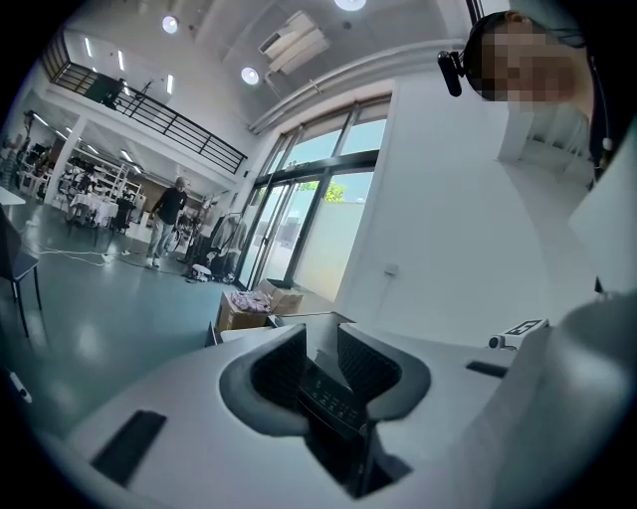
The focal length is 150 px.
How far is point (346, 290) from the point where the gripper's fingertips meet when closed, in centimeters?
115.9

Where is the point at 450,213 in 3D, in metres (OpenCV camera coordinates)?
(0.967, -0.287, 0.893)

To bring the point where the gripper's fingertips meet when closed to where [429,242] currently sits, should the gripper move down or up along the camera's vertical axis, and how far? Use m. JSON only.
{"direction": "up", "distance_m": 0.123}

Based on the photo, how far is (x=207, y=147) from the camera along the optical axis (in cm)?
339.3

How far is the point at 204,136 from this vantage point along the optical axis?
125.76 inches

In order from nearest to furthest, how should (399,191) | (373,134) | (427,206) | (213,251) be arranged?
(427,206), (399,191), (373,134), (213,251)

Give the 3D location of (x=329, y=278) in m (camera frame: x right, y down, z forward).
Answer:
(0.112, 0.316, 1.719)

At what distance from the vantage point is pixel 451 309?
75.0 centimetres

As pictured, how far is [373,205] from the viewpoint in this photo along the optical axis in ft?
4.199

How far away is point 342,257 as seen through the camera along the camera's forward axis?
1701 mm

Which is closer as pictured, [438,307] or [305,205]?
[438,307]

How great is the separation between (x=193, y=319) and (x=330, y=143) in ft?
11.465

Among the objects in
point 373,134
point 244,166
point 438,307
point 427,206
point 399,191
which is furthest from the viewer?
point 244,166

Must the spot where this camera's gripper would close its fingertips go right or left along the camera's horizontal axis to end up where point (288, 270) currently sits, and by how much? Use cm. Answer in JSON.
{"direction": "left", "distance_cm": 46.5}

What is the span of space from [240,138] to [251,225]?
11.883ft

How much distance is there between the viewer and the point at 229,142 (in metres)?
3.835

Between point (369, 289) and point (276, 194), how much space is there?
2.792 m

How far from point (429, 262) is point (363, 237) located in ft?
1.833

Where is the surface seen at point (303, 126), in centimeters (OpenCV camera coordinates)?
(-48.0, -350.0, 346.5)

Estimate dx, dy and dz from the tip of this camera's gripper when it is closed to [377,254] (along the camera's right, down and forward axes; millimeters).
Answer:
(453, -35, 1049)

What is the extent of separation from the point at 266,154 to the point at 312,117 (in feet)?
5.544

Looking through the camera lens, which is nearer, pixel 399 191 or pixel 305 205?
pixel 399 191

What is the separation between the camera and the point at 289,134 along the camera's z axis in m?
3.872

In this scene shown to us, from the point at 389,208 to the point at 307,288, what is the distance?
4.361 feet

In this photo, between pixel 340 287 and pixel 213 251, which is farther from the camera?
pixel 213 251

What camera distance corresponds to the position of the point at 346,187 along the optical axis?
1.972m

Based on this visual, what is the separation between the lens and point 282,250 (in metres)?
2.353
